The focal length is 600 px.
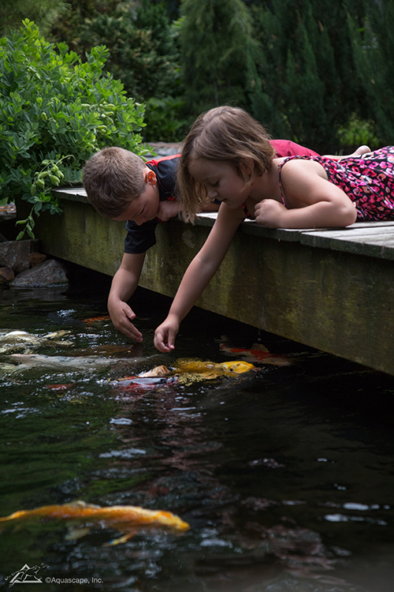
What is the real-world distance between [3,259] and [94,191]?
266 centimetres

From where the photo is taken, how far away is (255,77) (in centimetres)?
952

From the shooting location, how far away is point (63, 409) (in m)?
2.35

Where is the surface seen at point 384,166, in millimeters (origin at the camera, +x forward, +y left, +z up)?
(2830, -884, 606)

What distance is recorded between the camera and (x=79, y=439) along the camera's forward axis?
209 cm

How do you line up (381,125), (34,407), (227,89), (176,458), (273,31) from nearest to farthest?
(176,458) < (34,407) < (381,125) < (273,31) < (227,89)

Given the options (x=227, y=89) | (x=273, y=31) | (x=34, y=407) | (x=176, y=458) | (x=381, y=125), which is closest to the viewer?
(x=176, y=458)

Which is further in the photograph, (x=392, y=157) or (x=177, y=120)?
(x=177, y=120)

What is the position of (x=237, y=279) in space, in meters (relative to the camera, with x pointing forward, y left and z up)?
(2.92, -0.20, 0.08)

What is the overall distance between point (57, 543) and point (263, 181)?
164cm

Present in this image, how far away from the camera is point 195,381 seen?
8.63ft

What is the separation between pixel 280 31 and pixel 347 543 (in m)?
9.29

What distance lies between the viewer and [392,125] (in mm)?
7645

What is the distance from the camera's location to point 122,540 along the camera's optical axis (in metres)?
1.53

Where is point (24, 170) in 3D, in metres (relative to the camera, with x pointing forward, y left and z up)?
(4.70, 1.35, 0.98)

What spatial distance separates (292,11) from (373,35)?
78.9 inches

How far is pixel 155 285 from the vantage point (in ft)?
12.2

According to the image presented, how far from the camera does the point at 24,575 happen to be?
143 centimetres

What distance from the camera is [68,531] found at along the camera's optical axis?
5.14 feet

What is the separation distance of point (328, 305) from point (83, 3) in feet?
42.6

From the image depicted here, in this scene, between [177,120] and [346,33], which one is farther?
[177,120]

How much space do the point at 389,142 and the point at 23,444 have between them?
7048 millimetres

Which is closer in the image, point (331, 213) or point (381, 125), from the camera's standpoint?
point (331, 213)
